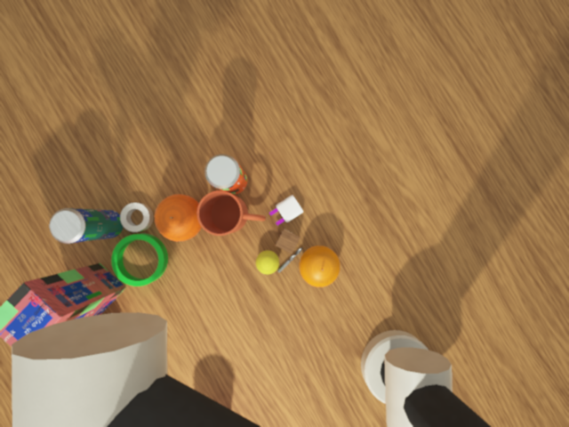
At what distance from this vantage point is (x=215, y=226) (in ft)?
2.043

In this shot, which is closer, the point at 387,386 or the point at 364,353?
the point at 387,386

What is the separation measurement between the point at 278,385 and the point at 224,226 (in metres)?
0.320

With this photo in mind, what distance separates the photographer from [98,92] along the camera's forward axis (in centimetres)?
63.3

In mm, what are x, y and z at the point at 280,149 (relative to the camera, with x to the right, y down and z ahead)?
(-8, -124, 638)

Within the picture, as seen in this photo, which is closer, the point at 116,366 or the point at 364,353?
the point at 116,366

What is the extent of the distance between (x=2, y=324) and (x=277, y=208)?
1.416 feet

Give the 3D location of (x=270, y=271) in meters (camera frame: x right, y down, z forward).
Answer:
(-0.025, 0.105, 0.598)

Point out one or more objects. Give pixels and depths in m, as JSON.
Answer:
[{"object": "box", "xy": [58, 300], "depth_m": 0.462}, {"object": "cube", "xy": [287, 241], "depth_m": 0.602}, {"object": "can", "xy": [226, 173], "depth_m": 0.501}]

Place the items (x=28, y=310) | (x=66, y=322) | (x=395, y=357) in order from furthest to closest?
(x=395, y=357), (x=28, y=310), (x=66, y=322)

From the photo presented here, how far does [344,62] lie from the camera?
642mm

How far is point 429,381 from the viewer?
48.1 centimetres

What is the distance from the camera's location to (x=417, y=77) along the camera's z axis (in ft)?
2.113

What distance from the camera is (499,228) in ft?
2.110

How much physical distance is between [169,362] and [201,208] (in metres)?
0.313

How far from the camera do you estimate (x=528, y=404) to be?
64.0 centimetres

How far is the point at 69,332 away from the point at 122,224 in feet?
1.335

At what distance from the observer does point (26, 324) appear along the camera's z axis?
0.439 meters
